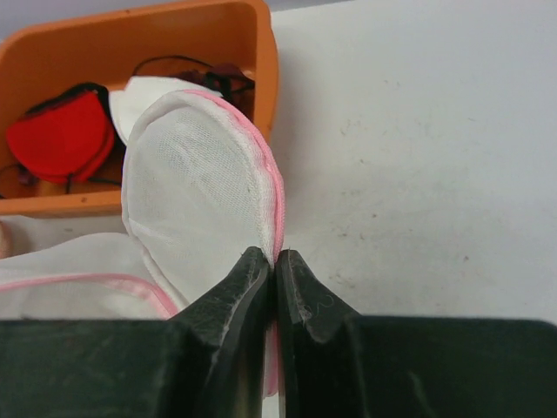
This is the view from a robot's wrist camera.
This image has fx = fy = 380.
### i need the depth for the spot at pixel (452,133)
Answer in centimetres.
46.1 centimetres

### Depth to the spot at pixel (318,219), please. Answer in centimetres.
44.6 centimetres

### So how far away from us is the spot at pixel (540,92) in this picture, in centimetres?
46.4 centimetres

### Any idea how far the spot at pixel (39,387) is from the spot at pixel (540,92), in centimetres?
57.7 centimetres

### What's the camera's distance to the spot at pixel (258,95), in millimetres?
396 millimetres

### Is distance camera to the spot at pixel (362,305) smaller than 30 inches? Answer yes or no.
Yes

